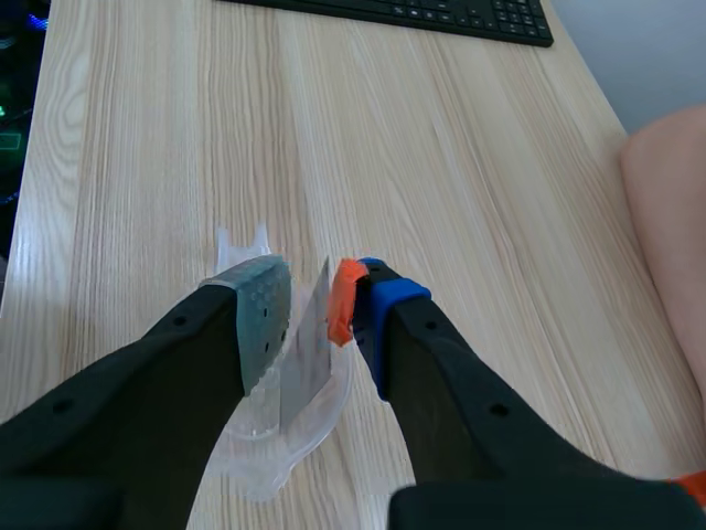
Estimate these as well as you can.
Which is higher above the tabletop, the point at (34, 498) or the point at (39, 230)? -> the point at (34, 498)
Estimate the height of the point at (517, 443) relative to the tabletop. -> 234 mm
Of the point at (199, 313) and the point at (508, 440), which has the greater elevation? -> the point at (508, 440)
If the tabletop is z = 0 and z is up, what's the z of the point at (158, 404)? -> 207 mm
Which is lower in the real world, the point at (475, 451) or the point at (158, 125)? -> the point at (158, 125)
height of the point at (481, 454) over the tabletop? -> 233 mm
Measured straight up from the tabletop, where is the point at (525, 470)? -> 237 mm
